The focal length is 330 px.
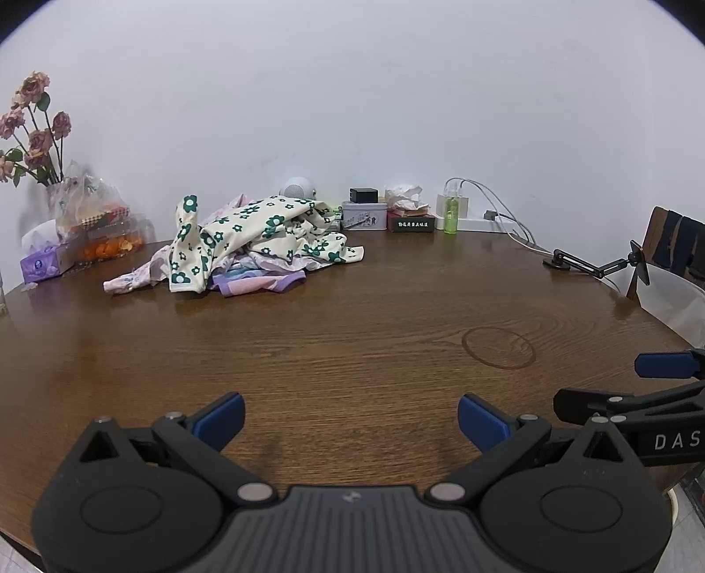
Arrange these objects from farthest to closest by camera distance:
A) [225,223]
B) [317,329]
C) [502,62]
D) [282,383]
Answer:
[502,62], [225,223], [317,329], [282,383]

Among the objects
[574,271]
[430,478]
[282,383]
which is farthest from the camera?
[574,271]

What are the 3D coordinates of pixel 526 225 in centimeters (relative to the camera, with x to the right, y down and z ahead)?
(51.0, -26.5, 83.1)

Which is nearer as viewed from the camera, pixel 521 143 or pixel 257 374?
pixel 257 374

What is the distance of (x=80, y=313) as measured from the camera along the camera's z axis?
37.2 cm

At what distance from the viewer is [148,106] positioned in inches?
23.76

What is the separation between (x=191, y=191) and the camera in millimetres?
734

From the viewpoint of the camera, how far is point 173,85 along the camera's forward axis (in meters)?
0.589

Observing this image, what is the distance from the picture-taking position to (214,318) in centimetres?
35.6

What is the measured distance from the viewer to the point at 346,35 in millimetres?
578

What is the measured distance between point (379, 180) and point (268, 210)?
15.49 inches

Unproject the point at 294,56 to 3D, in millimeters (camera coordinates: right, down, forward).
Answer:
(-135, -626, 596)

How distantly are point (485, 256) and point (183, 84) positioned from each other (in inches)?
32.54

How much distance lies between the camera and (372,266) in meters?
0.512

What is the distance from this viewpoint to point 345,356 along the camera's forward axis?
290mm

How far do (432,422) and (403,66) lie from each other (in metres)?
0.803

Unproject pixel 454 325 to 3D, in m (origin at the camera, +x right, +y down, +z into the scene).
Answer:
(0.111, 0.009, 0.338)

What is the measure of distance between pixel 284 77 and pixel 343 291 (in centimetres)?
59.6

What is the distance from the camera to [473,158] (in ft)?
2.439

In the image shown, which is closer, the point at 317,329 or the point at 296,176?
the point at 317,329

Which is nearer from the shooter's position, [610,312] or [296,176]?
[610,312]

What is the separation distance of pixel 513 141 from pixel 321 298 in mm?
731

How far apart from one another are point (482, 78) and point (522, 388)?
32.02 inches
